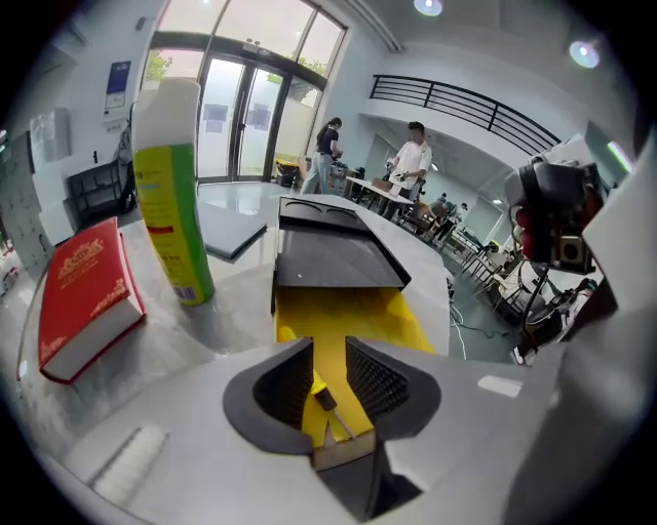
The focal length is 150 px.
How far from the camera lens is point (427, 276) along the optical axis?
0.41 meters

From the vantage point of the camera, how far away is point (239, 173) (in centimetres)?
268.7

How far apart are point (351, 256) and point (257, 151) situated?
361.8cm

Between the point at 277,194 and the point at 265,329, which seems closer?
the point at 265,329

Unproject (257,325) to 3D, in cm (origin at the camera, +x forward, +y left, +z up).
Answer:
(17.7, 9.0, -8.2)

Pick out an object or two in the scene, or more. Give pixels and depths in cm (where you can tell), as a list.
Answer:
- yellow box (343, 312): 23.2 cm
- screwdriver (323, 399)

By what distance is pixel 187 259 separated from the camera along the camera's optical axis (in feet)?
0.40

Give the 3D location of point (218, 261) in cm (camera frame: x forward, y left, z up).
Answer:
(22.8, 18.5, -0.2)

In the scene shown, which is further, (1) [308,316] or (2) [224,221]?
(2) [224,221]

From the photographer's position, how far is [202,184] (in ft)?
7.43

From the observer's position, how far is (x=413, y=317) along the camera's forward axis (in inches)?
7.98

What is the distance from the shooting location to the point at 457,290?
1.81m

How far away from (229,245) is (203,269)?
4.50 inches

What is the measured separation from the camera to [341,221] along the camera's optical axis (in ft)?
1.03

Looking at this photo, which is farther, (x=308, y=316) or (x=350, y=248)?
(x=350, y=248)

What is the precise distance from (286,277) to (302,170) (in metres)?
3.66

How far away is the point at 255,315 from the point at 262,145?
12.125ft

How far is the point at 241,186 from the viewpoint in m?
2.65
